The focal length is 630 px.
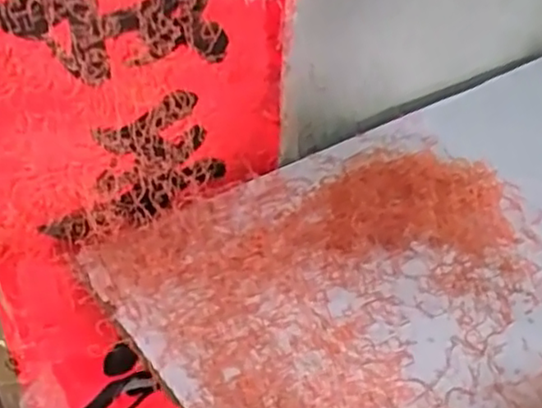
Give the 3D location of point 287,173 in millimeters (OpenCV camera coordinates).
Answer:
(18, -30, 647)

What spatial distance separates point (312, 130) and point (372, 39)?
0.422 ft

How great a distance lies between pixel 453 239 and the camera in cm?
56.2

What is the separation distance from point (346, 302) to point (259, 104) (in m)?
0.216

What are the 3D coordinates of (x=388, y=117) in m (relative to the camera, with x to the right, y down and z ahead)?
(0.142, -0.105, 0.758)

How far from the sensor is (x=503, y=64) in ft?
2.786

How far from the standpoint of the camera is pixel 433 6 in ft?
2.371

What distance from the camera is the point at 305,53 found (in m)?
0.693

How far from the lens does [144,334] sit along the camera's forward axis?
0.488 meters

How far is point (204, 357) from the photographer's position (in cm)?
46.7

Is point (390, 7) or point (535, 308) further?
point (390, 7)

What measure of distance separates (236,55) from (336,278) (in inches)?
8.35

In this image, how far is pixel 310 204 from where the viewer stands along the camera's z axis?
60.4 centimetres

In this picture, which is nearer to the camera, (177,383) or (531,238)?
(177,383)

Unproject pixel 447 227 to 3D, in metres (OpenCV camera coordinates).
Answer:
(0.162, 0.021, 0.563)

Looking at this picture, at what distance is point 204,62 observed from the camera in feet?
1.759

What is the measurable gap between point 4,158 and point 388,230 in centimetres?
32.3

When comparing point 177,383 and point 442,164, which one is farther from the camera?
point 442,164

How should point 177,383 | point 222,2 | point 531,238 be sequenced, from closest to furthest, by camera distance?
1. point 177,383
2. point 222,2
3. point 531,238

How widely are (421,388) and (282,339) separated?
112 millimetres

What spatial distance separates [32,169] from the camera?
0.502 m

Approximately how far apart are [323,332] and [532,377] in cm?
16.5

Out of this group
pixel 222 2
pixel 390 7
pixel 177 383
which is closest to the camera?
pixel 177 383
